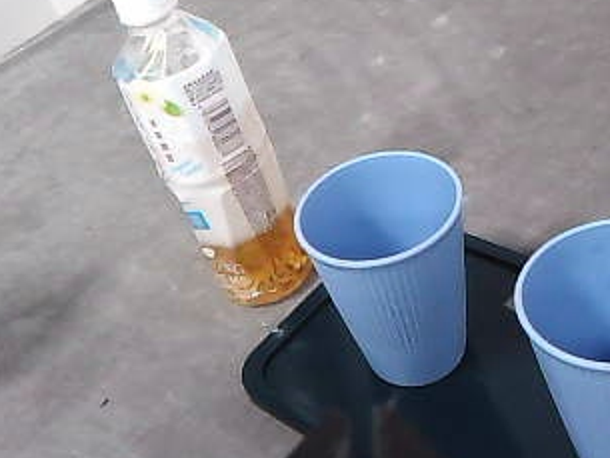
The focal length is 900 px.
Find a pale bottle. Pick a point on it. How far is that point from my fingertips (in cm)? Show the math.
Where the fingertips would meet: at (363, 439), depth: about 12.3 cm
Pale bottle: at (203, 139), depth: about 46.7 cm
Forward = object depth - fingertip depth = 46.7 - 12.3 = 34.4 cm
Right of the fingertips: about -8.0 cm
Down from the fingertips: about -7.3 cm
Straight-line distance = sqrt(forward^2 + right^2 + down^2) = sqrt(34.4^2 + (-8.0)^2 + (-7.3)^2) = 36.1 cm
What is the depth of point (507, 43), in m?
0.711
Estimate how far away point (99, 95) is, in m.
0.817
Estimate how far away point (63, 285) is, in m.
0.628
